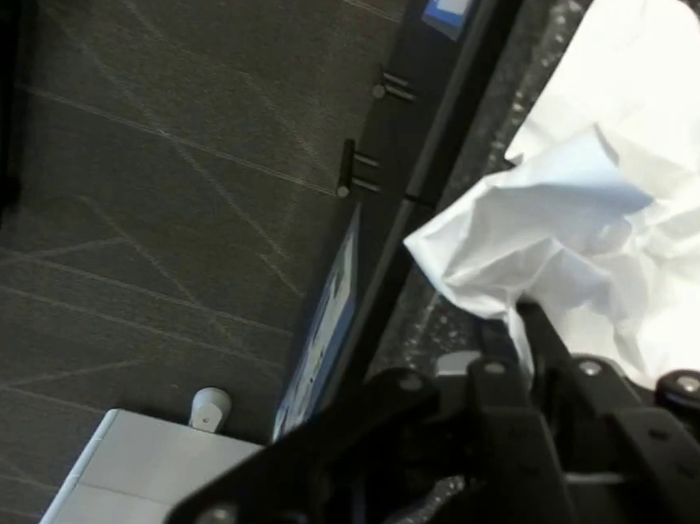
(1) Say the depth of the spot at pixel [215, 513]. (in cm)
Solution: 8.8 centimeters
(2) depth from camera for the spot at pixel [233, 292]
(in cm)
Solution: 119.0 centimeters
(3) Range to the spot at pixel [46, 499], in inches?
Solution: 56.1 inches
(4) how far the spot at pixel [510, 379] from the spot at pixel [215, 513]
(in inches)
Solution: 2.5 inches
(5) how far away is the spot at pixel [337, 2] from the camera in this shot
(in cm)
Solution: 96.6 centimeters
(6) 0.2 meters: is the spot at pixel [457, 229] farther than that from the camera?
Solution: no
